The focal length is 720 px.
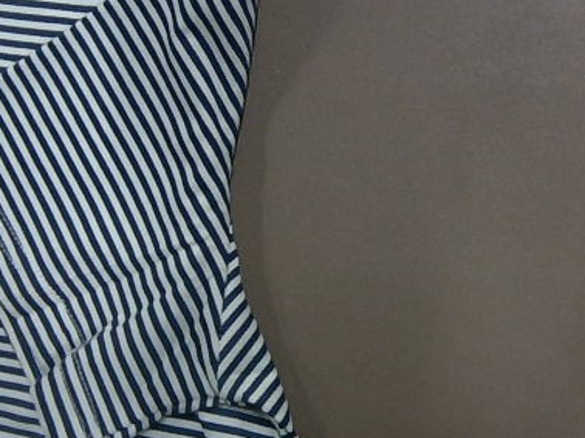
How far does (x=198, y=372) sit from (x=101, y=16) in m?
0.155

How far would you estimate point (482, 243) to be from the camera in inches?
11.14

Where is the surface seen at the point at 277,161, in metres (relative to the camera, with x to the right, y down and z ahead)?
(-0.006, -0.024, 0.301)

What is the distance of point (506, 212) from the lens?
0.923ft

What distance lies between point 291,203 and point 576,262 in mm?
117

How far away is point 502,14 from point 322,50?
7.5 centimetres

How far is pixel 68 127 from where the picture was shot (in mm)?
314

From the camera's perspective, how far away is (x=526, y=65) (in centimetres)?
28.1

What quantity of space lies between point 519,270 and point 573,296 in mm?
23

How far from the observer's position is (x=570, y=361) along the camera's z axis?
27.6 centimetres

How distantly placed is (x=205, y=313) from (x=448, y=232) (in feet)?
0.340

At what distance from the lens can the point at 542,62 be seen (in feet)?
0.919

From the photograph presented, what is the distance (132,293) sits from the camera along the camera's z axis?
0.301 m

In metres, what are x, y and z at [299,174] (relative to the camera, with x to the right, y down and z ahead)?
(0.003, -0.019, 0.299)

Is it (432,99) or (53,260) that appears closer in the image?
(432,99)

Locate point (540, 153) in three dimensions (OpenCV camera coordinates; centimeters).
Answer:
(9.9, -2.6, 27.9)

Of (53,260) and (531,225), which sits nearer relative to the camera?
(531,225)

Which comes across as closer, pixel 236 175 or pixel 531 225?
pixel 531 225

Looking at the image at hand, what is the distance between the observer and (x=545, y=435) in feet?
0.908

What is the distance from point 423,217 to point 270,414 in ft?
0.325

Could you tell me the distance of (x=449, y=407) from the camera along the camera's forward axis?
0.284 meters
